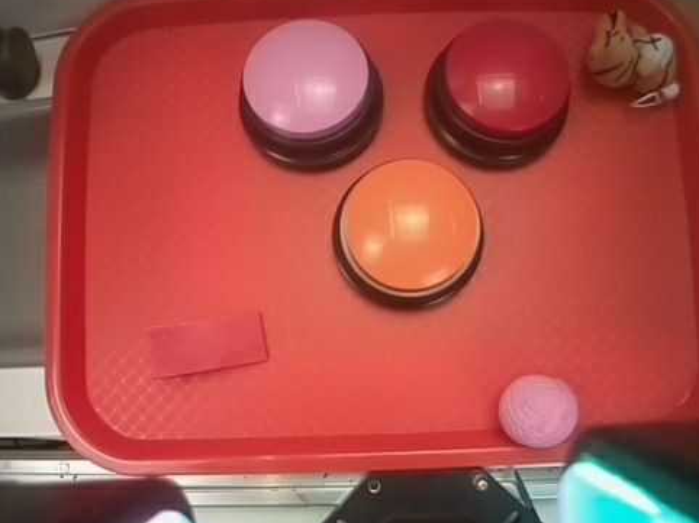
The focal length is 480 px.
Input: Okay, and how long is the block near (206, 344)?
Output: 7 centimeters
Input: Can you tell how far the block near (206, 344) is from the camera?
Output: 29 centimeters
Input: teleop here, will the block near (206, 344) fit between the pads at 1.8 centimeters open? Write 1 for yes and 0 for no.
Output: 0
